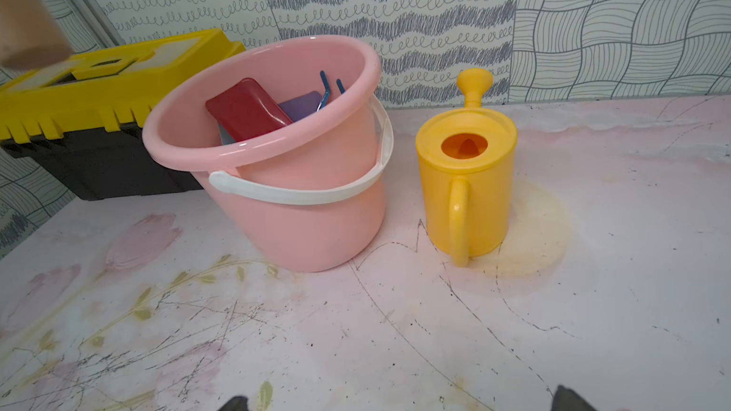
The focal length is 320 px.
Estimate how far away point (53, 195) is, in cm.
60.2
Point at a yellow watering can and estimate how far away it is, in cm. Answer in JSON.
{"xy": [467, 140], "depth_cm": 30.4}
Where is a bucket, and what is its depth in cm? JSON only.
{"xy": [294, 182], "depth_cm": 26.0}
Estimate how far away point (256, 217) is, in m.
0.29
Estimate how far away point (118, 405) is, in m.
0.31
